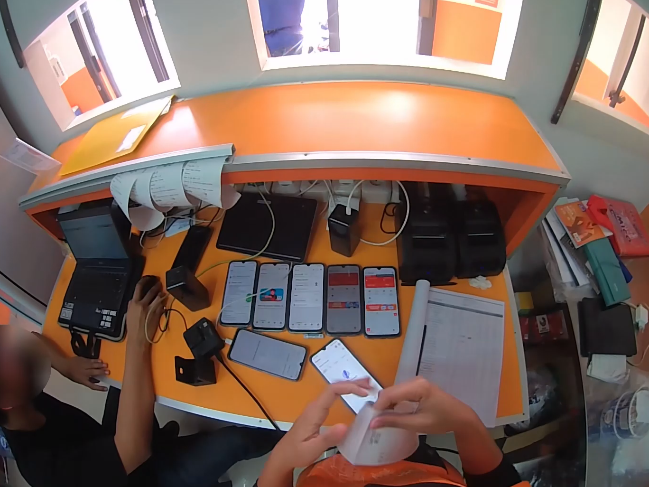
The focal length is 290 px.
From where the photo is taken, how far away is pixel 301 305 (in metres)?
0.637

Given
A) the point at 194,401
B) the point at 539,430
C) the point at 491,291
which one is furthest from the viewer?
the point at 539,430

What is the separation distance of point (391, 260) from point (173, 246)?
602 mm

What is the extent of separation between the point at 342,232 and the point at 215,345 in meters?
0.401

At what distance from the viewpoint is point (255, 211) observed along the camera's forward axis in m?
0.737

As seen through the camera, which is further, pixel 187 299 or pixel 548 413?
pixel 548 413

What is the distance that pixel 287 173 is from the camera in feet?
1.632

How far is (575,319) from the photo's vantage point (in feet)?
1.822

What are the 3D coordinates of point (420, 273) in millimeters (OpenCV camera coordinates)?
(210, 65, 619)

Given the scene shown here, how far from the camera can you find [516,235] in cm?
57.0

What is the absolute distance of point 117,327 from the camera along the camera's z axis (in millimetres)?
621

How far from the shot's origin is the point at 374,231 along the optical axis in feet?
2.433

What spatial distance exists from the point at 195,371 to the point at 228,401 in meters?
0.092

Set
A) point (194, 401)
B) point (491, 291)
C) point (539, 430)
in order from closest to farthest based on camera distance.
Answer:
point (194, 401) < point (491, 291) < point (539, 430)

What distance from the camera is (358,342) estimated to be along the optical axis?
58.5 cm

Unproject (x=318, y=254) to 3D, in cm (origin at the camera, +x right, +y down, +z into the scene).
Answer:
(-1.4, 2.7, 70.5)

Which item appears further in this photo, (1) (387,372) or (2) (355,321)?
(2) (355,321)

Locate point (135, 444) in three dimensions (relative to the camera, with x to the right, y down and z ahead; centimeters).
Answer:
(-42.1, 42.7, 42.2)

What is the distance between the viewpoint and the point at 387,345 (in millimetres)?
576

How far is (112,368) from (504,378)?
1.488m

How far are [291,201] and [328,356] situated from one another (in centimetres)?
37.6

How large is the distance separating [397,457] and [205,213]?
78.0 cm

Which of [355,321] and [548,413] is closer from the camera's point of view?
[355,321]
